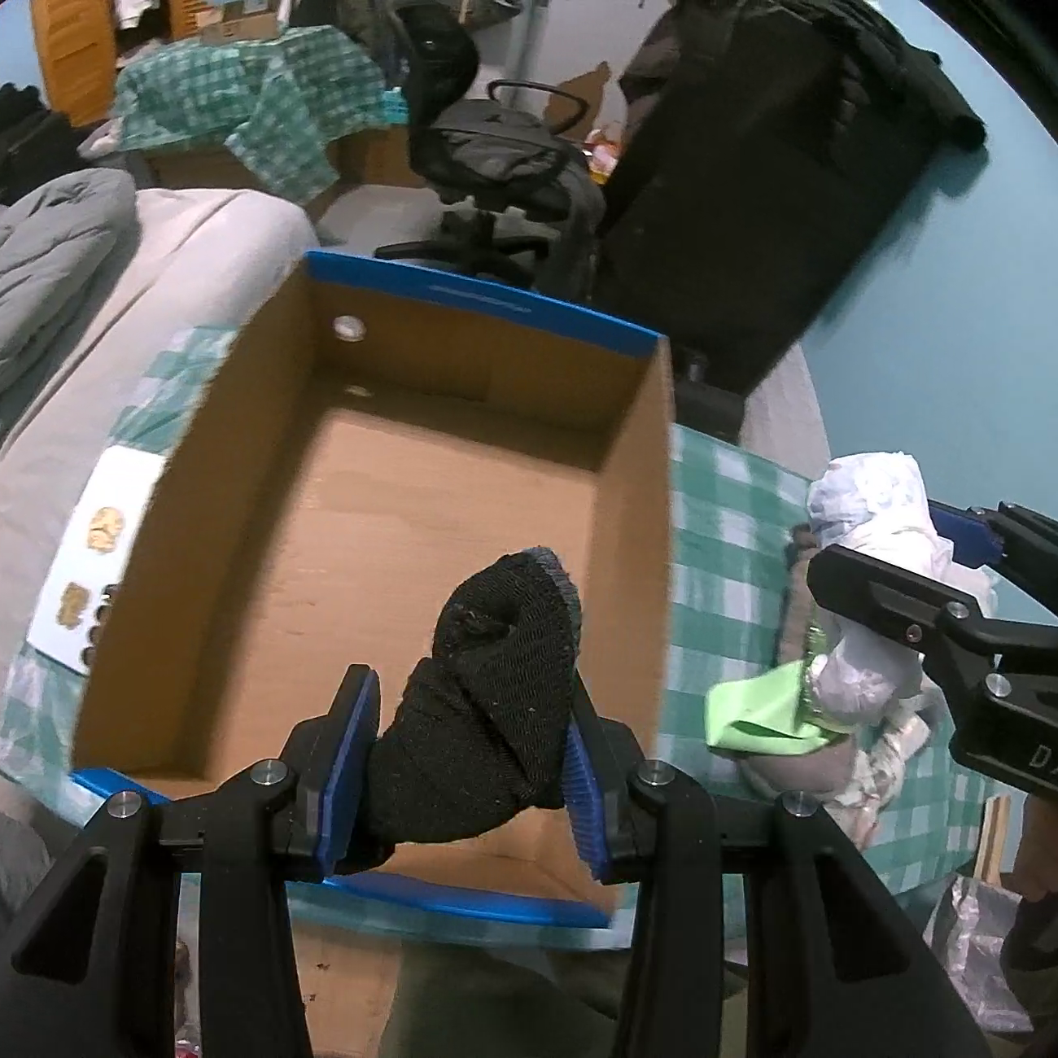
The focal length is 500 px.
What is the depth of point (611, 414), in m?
0.336
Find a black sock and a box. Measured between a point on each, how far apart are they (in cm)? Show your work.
Black sock: at (472, 747), depth ≈ 9.2 cm
Box: at (395, 427), depth ≈ 34.7 cm
Offset across the image ≈ 13.3 cm
Depth offset = 34.7 - 9.2 = 25.5 cm
Distance = √(offset across the image² + depth offset²) = √(13.3² + 25.5²) = 28.8 cm
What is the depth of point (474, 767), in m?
0.091
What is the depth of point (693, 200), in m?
0.722
